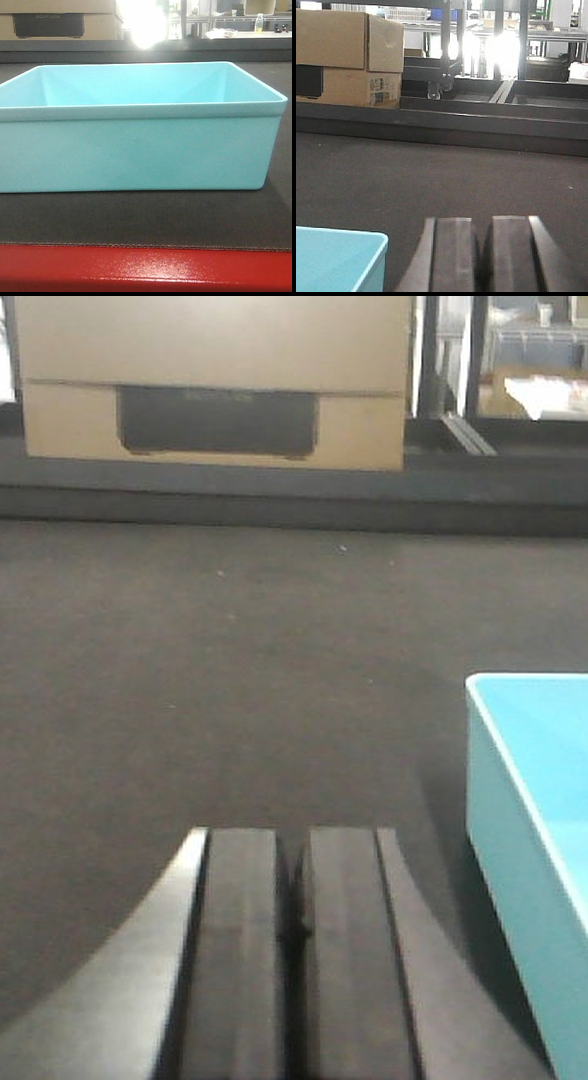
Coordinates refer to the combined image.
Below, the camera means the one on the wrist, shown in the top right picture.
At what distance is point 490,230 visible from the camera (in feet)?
0.359

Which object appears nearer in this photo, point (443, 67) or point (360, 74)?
point (360, 74)

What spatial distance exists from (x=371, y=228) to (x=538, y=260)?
61.4cm

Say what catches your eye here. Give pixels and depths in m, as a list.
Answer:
- cardboard box (297, 54): 1.079 m

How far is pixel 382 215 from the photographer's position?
72.3cm

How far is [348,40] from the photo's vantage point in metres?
1.043

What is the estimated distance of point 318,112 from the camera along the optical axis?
107.5 cm

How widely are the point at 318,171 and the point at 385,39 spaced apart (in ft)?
1.360

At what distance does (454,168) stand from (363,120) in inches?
11.20

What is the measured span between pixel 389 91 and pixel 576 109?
53.0 cm

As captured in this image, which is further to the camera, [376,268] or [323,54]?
[323,54]

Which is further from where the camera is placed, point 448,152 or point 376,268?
point 448,152

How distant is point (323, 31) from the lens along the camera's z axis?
1.050 metres

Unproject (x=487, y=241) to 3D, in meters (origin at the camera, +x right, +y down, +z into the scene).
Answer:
(0.011, 0.022, 0.103)

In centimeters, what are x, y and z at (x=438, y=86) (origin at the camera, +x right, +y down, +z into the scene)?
(-1.3, -23.7, 175.9)

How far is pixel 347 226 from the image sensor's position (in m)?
0.692

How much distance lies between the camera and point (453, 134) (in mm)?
1025

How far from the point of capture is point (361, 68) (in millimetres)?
1057
